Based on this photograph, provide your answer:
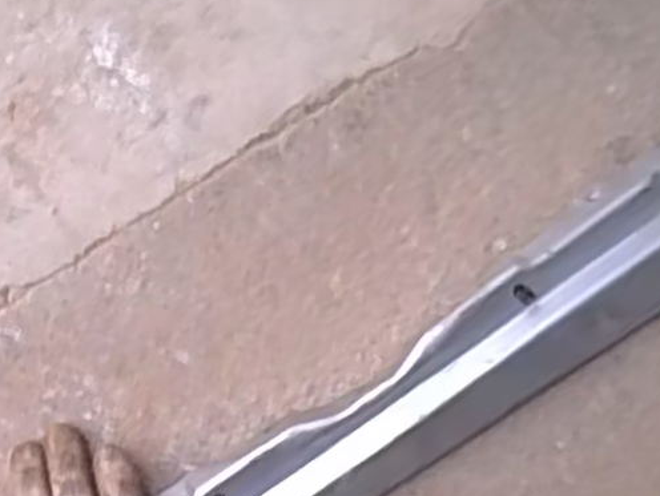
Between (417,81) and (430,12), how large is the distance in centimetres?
4.6

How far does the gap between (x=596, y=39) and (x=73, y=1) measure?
336 mm

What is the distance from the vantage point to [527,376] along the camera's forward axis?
0.611 meters

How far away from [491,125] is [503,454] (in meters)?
0.200

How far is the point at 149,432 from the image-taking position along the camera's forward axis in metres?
0.602

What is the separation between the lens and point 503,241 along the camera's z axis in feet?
2.081

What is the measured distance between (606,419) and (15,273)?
37.0cm

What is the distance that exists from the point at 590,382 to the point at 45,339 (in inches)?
12.99

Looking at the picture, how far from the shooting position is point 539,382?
620 millimetres

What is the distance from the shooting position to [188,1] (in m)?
0.668

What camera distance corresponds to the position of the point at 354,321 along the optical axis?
0.615m

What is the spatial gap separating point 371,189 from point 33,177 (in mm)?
214

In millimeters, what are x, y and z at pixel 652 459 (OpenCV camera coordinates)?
(190, 127, 622)

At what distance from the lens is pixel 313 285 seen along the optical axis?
2.026 feet

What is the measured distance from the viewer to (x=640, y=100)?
25.39 inches

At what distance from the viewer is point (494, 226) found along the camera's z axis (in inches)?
24.78

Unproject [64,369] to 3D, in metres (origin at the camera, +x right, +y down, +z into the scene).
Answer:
(-0.162, 0.074, 0.600)

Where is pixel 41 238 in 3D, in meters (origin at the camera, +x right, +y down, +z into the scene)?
(-0.180, -0.006, 0.617)
